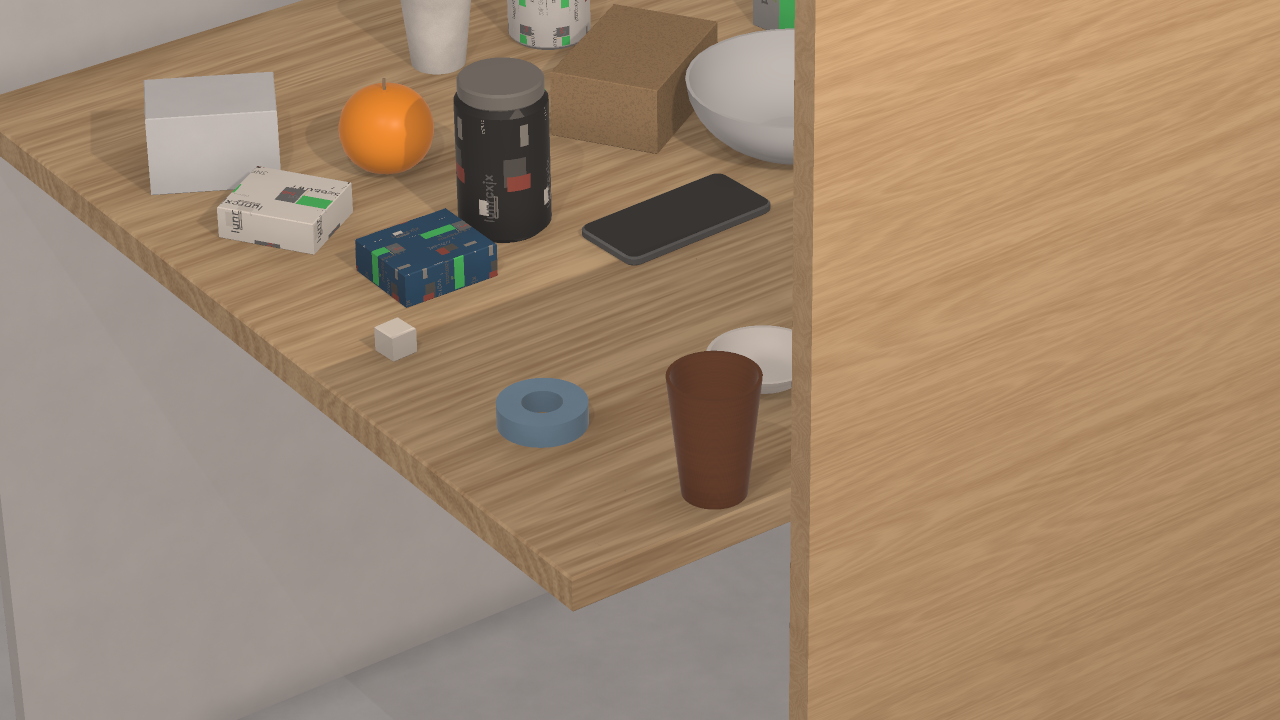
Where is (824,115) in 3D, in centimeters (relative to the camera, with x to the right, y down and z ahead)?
(11.1, -14.8, 246.5)

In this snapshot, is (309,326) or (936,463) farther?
(309,326)

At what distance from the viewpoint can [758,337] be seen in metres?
3.179

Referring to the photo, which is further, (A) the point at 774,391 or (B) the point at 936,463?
(A) the point at 774,391

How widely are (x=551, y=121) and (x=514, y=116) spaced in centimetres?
21.8

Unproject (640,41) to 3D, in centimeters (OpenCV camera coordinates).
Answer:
(0.0, -27.4, 351.9)

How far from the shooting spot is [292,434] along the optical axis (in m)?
3.949

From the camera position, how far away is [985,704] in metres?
2.795

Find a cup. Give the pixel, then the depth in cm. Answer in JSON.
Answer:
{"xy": [714, 425], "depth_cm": 295.0}

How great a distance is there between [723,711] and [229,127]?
0.961 m

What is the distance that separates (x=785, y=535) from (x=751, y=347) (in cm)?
117.7

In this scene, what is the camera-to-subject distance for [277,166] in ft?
11.218

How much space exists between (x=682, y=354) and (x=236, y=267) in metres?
0.389

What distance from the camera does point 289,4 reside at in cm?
372.8

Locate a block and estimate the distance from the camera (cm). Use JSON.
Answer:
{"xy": [395, 339], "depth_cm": 317.2}

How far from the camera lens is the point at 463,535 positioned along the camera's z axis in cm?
414.3

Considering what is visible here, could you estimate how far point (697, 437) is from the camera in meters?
2.960

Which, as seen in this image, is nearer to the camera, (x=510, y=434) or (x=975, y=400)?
(x=975, y=400)

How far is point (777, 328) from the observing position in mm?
3177
